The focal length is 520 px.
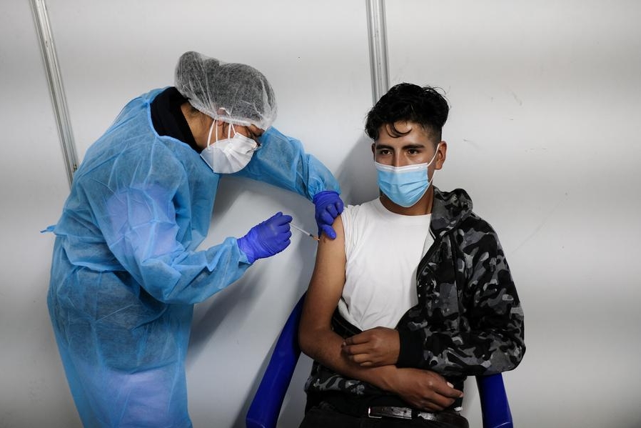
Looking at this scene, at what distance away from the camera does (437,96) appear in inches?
62.7

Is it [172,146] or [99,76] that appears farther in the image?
[99,76]

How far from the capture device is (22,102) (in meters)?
2.00

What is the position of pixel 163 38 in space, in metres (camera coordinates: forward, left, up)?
(1.90, 0.58, 0.64)

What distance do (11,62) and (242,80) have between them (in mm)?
1034

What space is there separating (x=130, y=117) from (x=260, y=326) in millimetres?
961

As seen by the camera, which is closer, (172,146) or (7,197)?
(172,146)

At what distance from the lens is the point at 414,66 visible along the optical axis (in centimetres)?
180

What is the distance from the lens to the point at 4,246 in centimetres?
212

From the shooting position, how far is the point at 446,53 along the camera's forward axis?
1.79 m

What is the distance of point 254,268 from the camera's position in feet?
6.73

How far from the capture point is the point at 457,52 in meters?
1.79

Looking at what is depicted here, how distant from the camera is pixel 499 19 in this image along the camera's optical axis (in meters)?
1.76

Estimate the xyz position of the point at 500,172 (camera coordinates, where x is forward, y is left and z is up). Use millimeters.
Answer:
(1854, -647, 149)

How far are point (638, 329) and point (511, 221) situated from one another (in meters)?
0.64

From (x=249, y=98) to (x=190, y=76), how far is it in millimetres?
190

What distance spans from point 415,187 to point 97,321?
105 cm

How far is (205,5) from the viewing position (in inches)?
73.4

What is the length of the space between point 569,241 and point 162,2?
5.64ft

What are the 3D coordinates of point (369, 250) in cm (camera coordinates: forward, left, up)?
(162, -15, -11)
